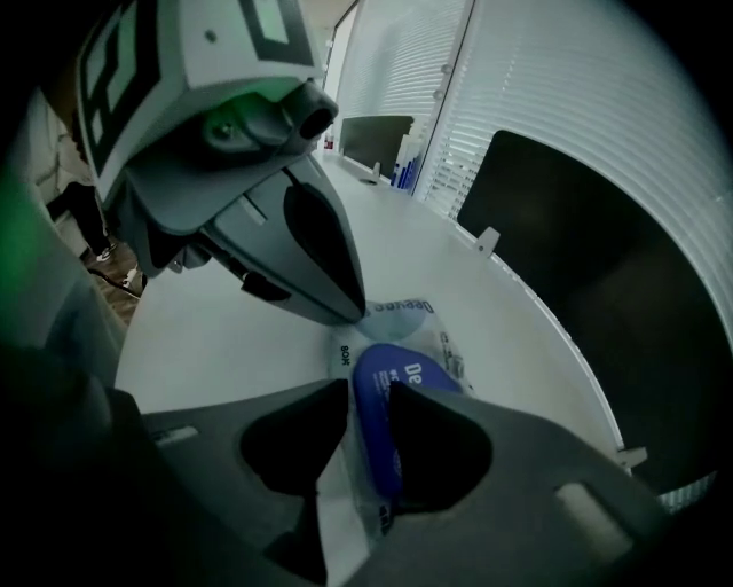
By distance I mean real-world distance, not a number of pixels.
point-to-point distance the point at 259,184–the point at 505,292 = 34.7 centimeters
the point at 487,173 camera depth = 27.5 centimeters
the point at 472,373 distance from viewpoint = 14.7 centimeters
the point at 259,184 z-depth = 6.7 centimeters
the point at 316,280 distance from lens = 9.6 centimeters
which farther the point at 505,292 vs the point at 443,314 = the point at 505,292
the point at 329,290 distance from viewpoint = 10.3 centimeters
